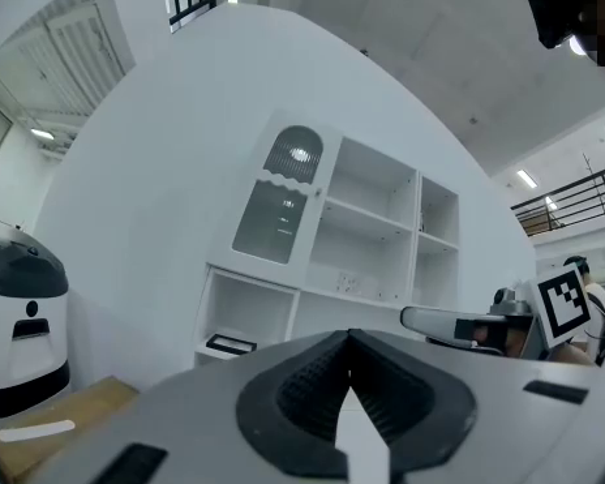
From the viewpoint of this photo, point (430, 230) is 0.929 meters away.
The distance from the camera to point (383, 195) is 0.992 meters.
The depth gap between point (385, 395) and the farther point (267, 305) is 0.736 meters.
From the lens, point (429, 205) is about 0.947 meters away.
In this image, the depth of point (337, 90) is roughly 1.102 meters.
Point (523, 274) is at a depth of 1.124 meters.
